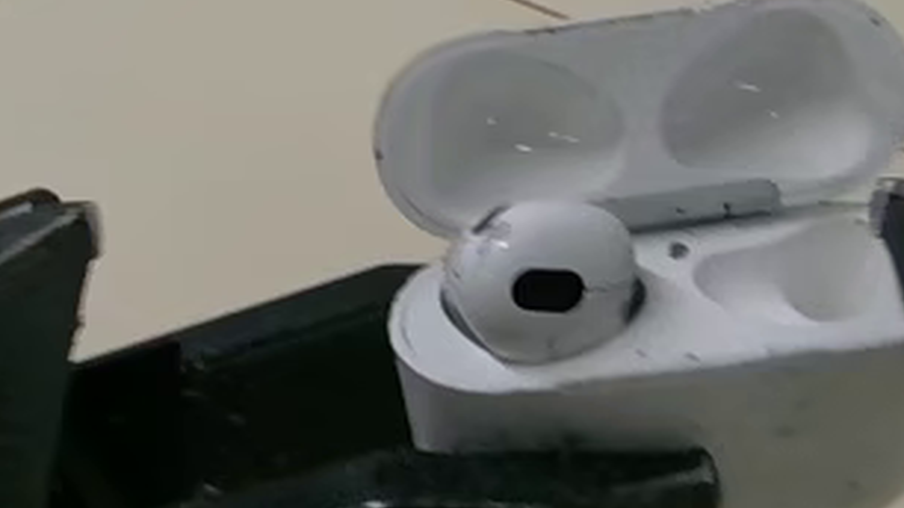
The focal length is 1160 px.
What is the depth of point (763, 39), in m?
0.109
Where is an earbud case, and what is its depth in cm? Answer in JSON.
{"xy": [737, 128], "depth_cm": 11.1}
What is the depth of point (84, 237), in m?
0.093
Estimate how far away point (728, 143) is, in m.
0.111
